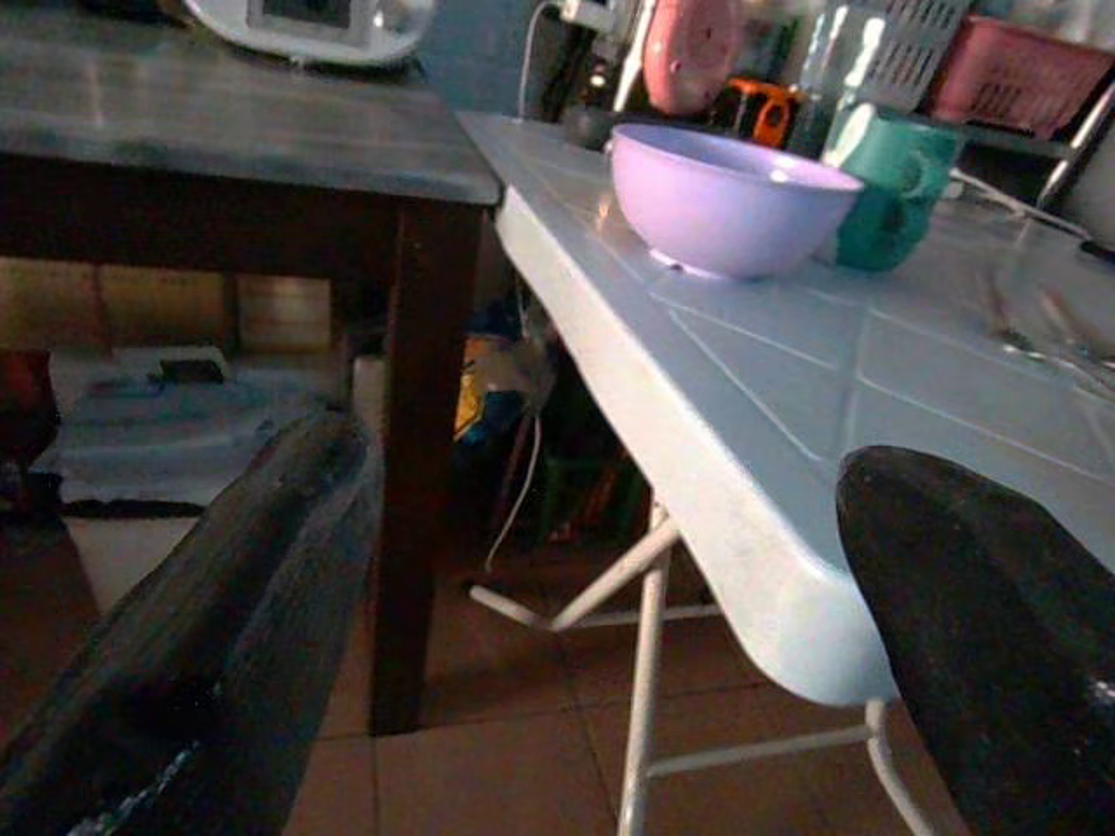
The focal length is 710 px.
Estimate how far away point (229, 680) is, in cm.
5.8
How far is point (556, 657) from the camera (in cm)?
99.5
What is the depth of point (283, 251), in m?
0.511
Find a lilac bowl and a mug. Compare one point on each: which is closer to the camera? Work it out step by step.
Lilac bowl: pixel (725, 208), depth ≈ 35.7 cm
Mug: pixel (903, 157), depth ≈ 41.8 cm
Comparison: 35.7 < 41.8
Closer to the camera: lilac bowl
